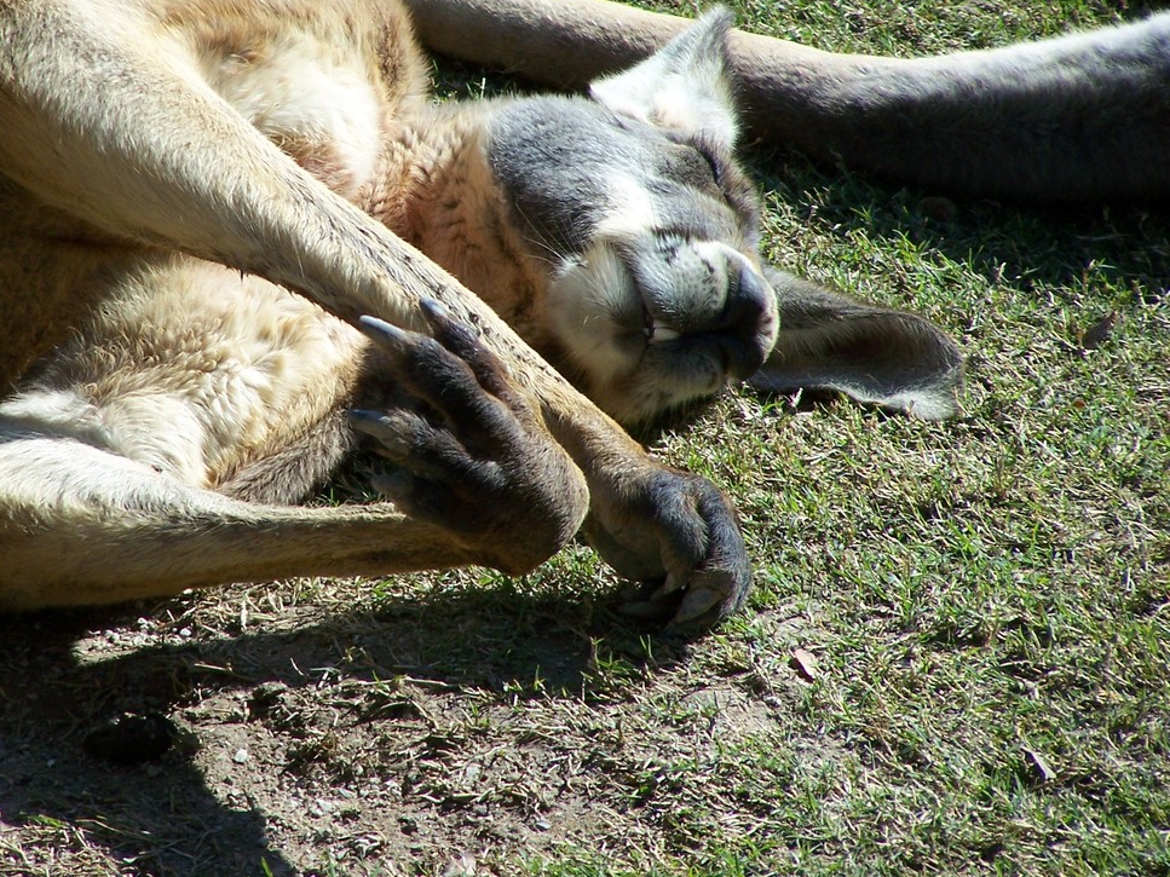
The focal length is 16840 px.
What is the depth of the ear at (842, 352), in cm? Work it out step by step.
Edges: (754, 374), (957, 409)
Actual span ≈ 8.7 cm
Span in the image = √((957 − 754)² + (409 − 374)²) = 206 px
Distance = focal length × actual span ÷ span in the image = 16840 × 8.7 ÷ 206 = 711.2 cm
